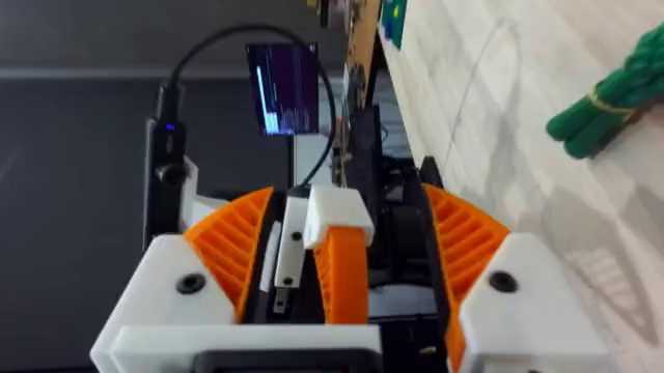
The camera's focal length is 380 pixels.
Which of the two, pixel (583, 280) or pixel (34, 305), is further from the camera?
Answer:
pixel (34, 305)
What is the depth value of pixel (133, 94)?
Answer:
11.7 feet
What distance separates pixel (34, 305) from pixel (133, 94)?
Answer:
6.6 feet
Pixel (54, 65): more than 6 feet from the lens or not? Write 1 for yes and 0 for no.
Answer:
1
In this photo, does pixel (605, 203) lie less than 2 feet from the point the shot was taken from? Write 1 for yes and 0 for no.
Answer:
1
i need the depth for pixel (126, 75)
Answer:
12.2 feet
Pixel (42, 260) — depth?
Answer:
8.1 feet
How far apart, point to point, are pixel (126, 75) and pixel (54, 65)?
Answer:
2.1 feet
